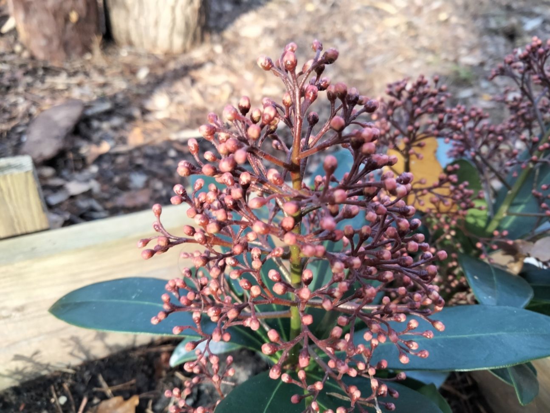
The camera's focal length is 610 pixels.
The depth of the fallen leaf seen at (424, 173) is 32.9cm.
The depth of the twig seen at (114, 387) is 32.2cm.
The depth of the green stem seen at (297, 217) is 20.3cm.
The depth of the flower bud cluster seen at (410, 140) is 29.2cm.
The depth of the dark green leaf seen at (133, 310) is 26.2cm.
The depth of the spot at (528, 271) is 31.4cm.
